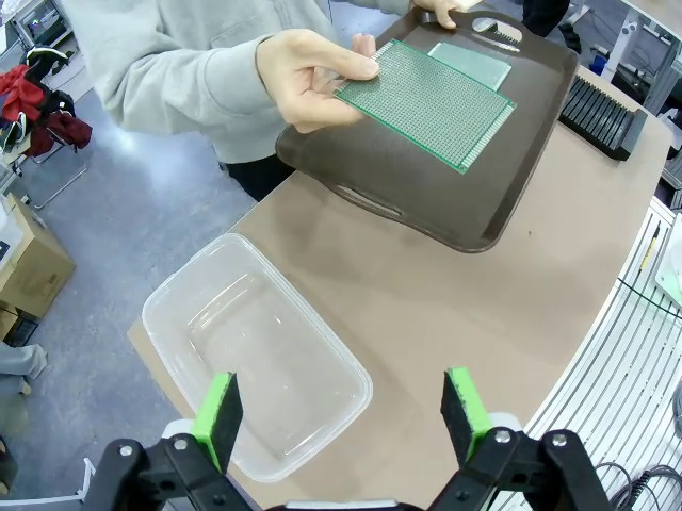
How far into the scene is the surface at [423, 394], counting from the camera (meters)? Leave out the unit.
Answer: 0.533
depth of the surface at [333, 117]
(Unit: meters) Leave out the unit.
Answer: 0.317
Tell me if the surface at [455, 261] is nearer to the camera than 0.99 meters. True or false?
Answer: true
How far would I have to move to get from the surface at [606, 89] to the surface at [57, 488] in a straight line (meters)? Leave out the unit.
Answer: 2.612
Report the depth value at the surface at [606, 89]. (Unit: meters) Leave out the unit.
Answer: 0.727
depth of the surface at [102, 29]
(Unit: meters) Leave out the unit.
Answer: 0.388
